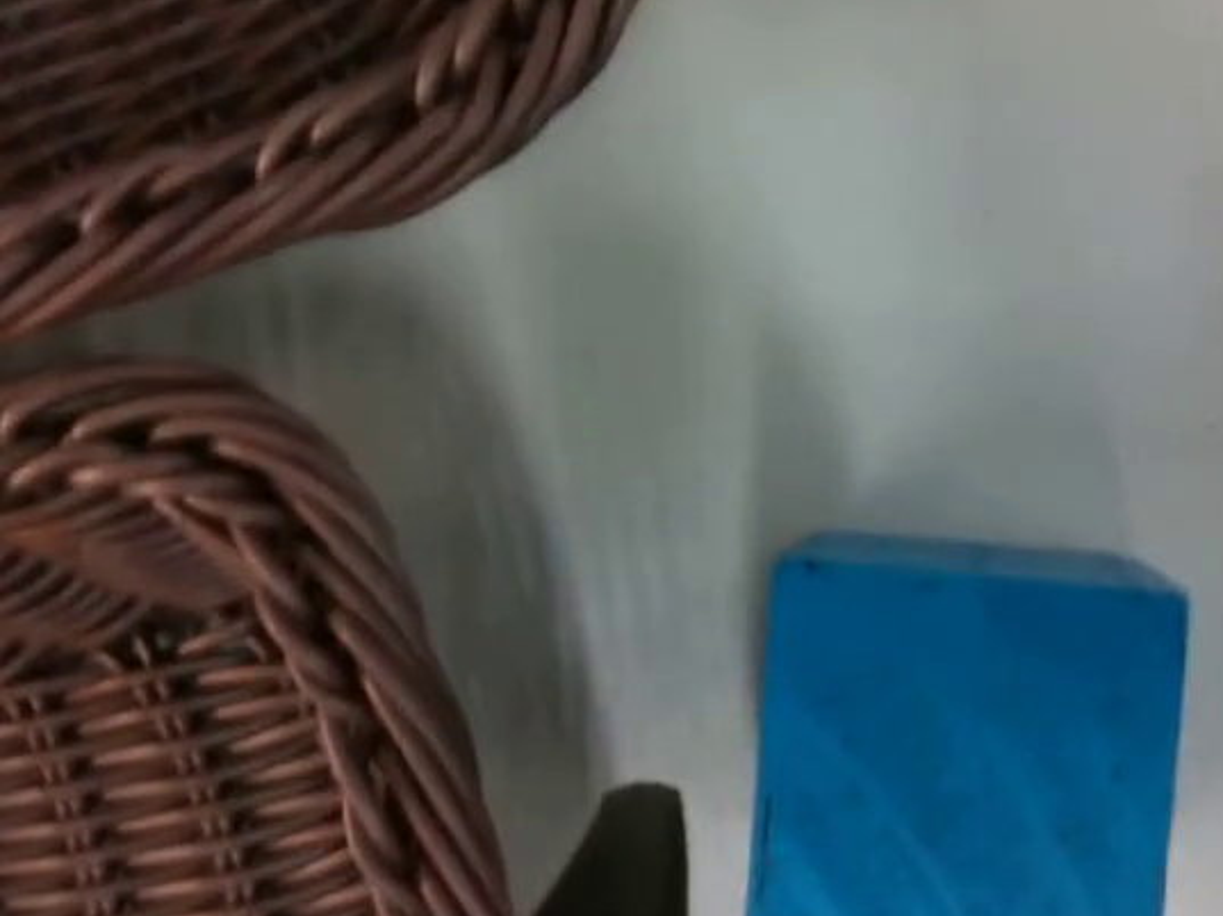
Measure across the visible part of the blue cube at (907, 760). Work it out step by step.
Real span ~ 4.9 cm
Endpoints: (760, 747), (1172, 785)
Span in the image = sqrt((1172 - 760)**2 + (785 - 747)**2) = 414 px
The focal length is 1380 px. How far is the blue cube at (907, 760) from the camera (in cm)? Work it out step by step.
Distance from the camera = focal length * real span / span in the image = 1380 * 4.9 / 414 = 16.3 cm
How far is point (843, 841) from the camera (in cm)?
16.9
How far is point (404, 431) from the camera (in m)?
0.231
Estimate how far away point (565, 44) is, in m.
0.153
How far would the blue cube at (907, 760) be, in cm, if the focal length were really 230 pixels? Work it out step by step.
Distance from the camera = focal length * real span / span in the image = 230 * 4.9 / 414 = 2.7 cm
